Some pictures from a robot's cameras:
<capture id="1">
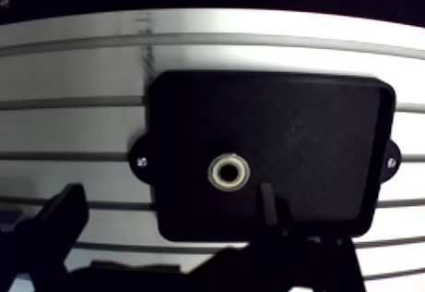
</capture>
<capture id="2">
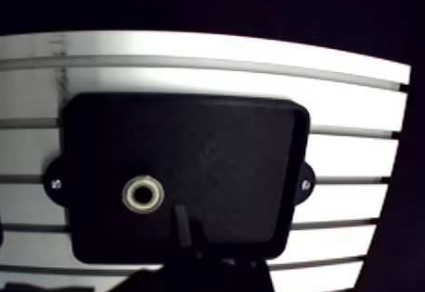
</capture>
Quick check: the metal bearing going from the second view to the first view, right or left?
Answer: Right
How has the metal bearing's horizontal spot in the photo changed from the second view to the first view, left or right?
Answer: Right
